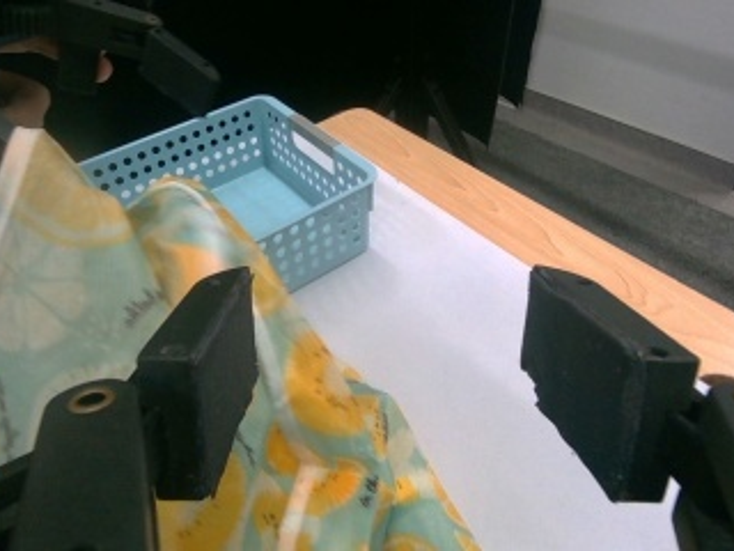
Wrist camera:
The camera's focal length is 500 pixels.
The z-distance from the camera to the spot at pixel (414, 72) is 153.4 centimetres.
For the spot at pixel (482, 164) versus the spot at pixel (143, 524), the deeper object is the spot at pixel (482, 164).
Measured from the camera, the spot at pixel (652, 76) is 154.3 centimetres away.
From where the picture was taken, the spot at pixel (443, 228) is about 48.8 centimetres away.
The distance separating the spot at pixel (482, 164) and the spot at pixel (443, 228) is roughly 129.0 centimetres.
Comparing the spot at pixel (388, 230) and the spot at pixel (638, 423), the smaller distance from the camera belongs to the spot at pixel (638, 423).
